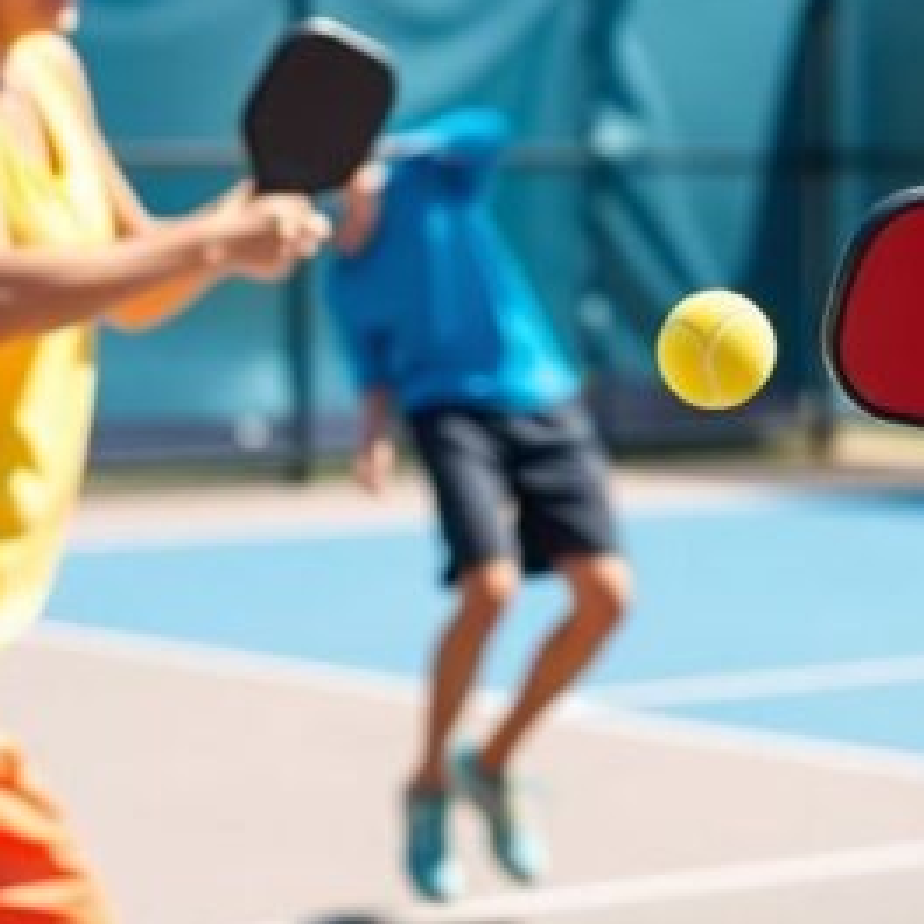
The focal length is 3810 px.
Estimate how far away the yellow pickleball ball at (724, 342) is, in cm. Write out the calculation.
Opposite edges: (655, 349), (779, 349)
Actual size ~ 11.0 cm
Size in the image = 779 - 655 = 124 px
Distance from the camera = focal length * actual size / size in the image = 3810 * 11.0 / 124 = 338.0 cm
